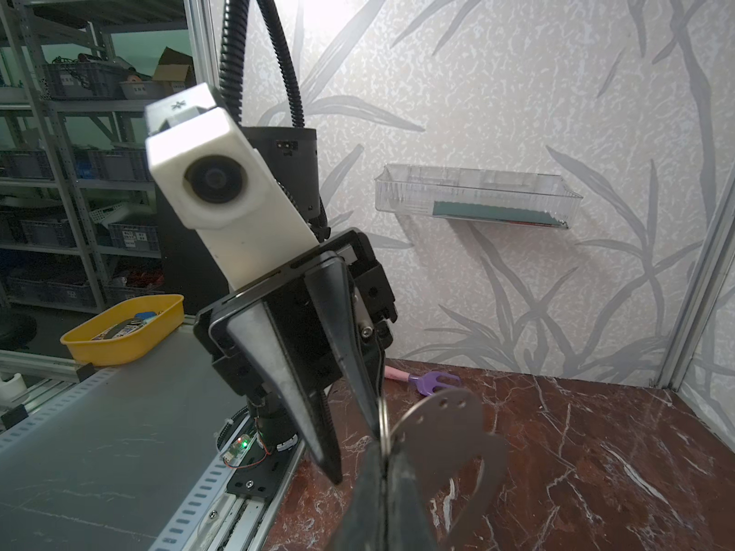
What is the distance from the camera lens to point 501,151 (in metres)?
0.609

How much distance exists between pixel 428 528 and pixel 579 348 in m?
0.807

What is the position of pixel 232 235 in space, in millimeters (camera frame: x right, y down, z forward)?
(-65, -18, 153)

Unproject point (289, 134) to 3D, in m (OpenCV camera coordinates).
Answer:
(-0.051, -0.087, 0.208)

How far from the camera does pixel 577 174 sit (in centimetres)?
59.3

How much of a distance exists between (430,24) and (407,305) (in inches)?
21.12

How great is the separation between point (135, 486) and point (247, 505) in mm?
169

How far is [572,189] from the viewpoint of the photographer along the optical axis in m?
0.603

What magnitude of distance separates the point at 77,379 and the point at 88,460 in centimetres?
24.4

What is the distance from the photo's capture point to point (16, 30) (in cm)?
197.4

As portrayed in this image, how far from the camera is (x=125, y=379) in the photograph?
2.209ft

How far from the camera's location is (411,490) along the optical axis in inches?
2.78

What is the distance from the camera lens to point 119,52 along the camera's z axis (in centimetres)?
237.3

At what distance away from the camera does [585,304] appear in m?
0.666

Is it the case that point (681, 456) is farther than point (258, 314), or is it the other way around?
point (681, 456)

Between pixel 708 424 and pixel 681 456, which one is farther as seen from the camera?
pixel 708 424

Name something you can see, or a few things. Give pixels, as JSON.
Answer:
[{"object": "keyring", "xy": [443, 420]}]

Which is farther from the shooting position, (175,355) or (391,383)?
(175,355)
